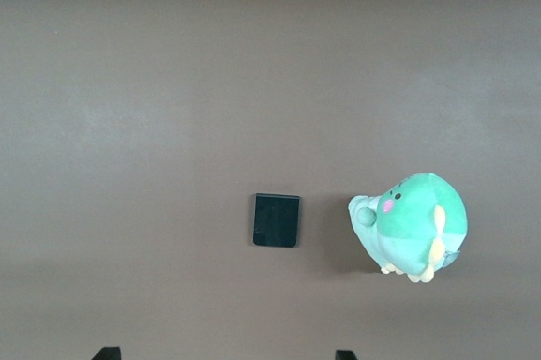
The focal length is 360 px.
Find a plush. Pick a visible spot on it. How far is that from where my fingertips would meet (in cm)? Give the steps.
Where the fingertips would meet: at (231, 358), depth ≈ 16.4 cm
Plush: at (413, 229), depth ≈ 41.9 cm
Ahead = object depth − fingertip depth = 41.9 − 16.4 = 25.5 cm
Right of the fingertips ≈ 19.3 cm
Down from the fingertips ≈ -5.7 cm
Straight-line distance = √(ahead² + right² + down²) = √(25.5² + 19.3² + (-5.7)²) = 32.5 cm
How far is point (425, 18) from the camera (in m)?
0.552
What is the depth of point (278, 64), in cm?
56.7
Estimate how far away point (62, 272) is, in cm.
62.4
